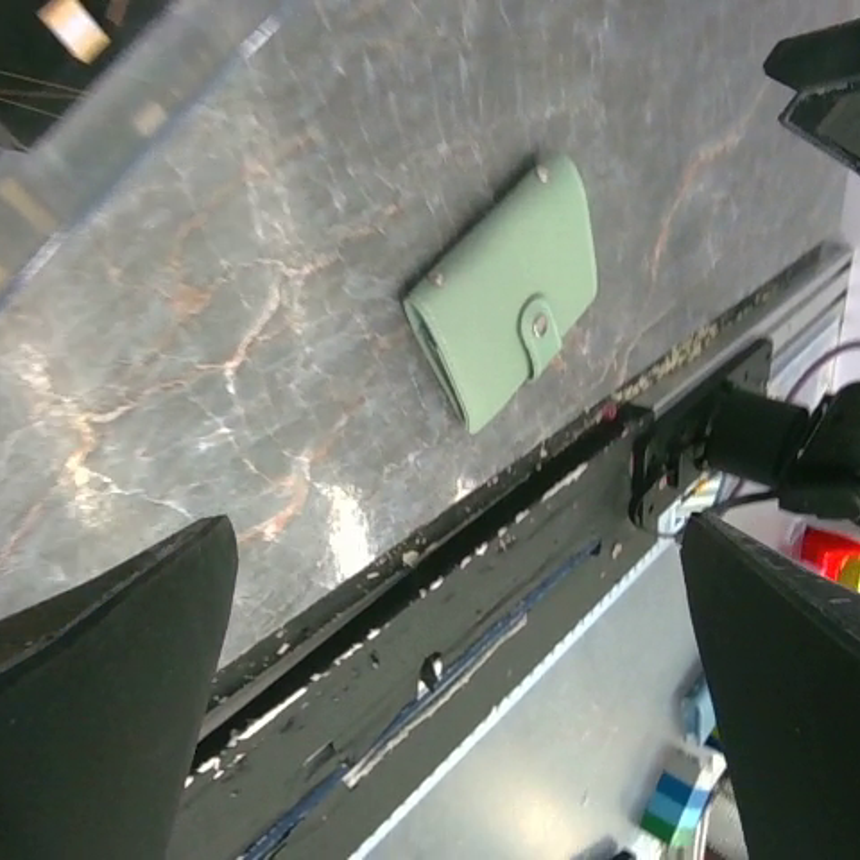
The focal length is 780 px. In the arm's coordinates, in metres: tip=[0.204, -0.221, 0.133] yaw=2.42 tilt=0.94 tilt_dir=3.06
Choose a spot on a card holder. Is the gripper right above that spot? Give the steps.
Card holder: pixel (506, 292)
Spot straight below the gripper: (135, 387)
Error right in the image ≈ 0.157 m
Error up in the image ≈ 0.006 m
Image right, in the arm's axes = (cos(yaw), sin(yaw)) = (cos(2.42), sin(2.42)) = (-0.751, 0.661)
Image up, in the arm's axes = (-sin(yaw), cos(yaw)) = (-0.661, -0.751)
Move = error right × image right + error up × image up = 0.157 × (-0.751, 0.661) + 0.006 × (-0.661, -0.751) = (-0.122, 0.099) m
Target = tip + move = (0.204, -0.221) + (-0.122, 0.099) = (0.082, -0.122) m
Length of the move = √((-0.122)² + 0.099²) = 0.157 m
Lined up (within 0.02 m)? 0.157 ≥ 0.02, so no
